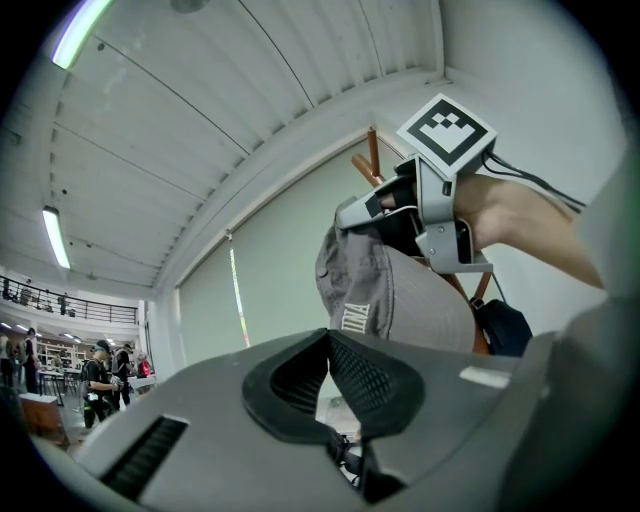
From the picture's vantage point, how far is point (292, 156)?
112.9 centimetres

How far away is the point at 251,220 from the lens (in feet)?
4.549

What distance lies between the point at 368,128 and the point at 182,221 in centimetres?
219.0

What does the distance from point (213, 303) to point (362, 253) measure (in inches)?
69.76

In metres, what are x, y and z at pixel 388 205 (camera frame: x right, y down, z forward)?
(0.071, -0.053, 0.150)

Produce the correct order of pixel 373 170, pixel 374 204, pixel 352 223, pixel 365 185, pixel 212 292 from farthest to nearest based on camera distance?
pixel 212 292 → pixel 365 185 → pixel 373 170 → pixel 352 223 → pixel 374 204

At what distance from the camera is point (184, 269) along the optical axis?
65.97 inches

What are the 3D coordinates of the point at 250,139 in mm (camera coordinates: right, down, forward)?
(-619, -1001, 1046)

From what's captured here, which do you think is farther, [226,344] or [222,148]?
[226,344]

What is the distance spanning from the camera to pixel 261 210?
135.8 centimetres

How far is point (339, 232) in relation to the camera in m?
0.198

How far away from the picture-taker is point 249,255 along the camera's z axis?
4.189ft

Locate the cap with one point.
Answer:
(399, 299)

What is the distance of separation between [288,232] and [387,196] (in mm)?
1060

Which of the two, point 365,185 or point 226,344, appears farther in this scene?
point 226,344

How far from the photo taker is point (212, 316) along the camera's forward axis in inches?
52.35

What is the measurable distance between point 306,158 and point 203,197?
3.800 feet

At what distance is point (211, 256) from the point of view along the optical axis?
1.577m
